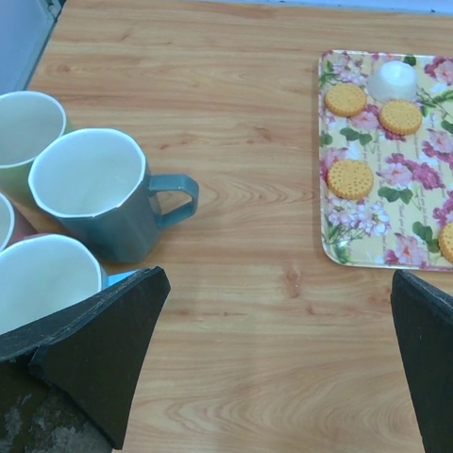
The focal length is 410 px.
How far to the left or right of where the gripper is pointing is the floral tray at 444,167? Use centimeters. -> right by 18.4
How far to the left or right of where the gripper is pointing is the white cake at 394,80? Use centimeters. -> right by 13.6
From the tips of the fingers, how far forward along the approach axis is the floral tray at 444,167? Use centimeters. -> 25.7
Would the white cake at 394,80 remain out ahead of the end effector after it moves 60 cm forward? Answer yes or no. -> no
